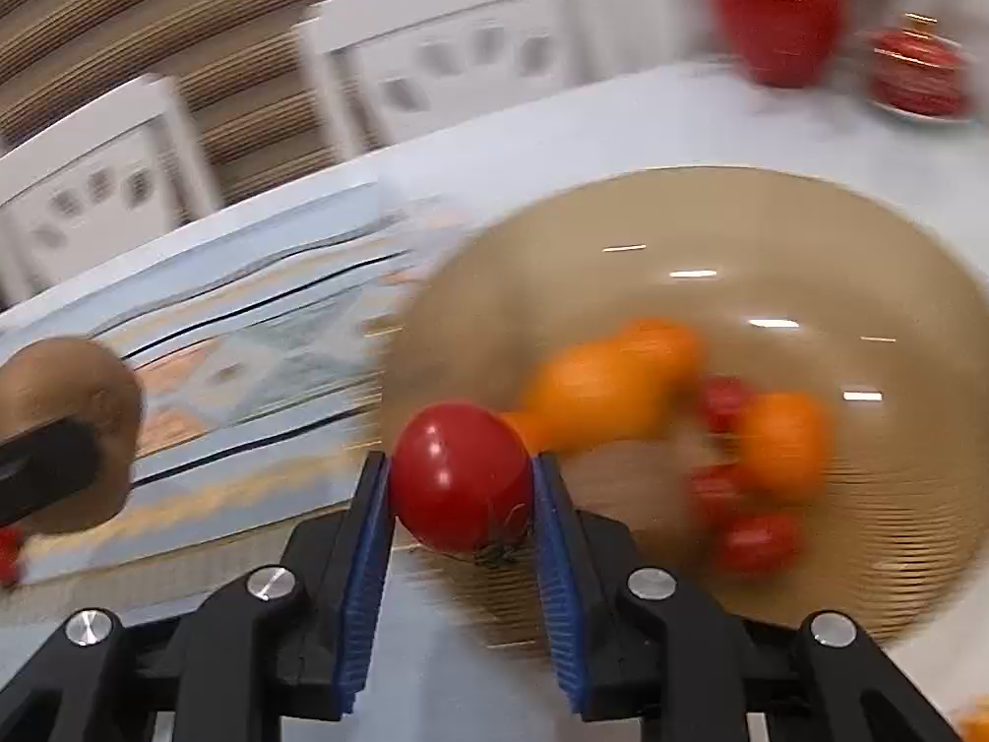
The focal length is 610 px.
farther from lens, the tan bowl or the red lidded jar ... red lidded jar
the red tomato aperture needed (inches) ... 1.1
proximity winner the red potted plant vs the red tomato ... red tomato
